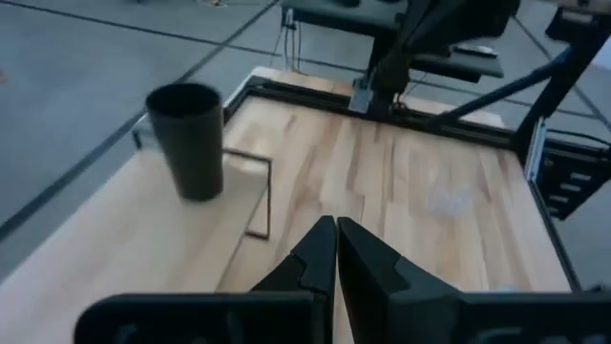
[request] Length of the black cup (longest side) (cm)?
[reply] 12.0 cm
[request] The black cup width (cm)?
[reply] 6.0 cm
